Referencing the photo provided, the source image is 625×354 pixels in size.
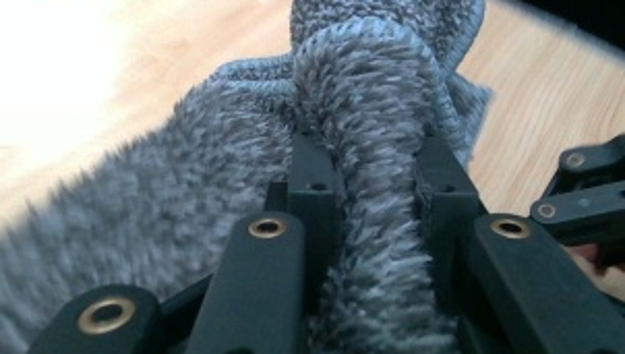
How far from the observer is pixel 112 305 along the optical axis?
0.064m

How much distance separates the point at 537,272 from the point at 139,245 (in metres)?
0.082

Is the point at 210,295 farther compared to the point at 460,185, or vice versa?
the point at 460,185

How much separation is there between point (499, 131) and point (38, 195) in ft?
0.896

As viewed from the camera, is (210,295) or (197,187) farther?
(197,187)

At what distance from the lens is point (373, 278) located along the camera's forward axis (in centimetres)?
8.2

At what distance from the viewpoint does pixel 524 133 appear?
0.289 metres

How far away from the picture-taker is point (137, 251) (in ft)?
0.338

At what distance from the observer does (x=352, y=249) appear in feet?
0.284

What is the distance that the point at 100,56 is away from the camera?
30.5 centimetres

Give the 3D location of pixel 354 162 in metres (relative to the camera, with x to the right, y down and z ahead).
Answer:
(0.009, -0.003, 0.095)

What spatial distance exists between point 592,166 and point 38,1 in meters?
0.373

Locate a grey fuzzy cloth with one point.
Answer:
[145, 220]

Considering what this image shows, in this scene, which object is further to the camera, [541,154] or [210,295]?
[541,154]

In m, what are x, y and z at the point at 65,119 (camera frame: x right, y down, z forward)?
(-0.146, -0.035, 0.272)

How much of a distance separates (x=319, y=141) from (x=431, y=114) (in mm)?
27

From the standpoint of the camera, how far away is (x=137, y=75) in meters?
0.296

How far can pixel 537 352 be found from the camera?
0.053m
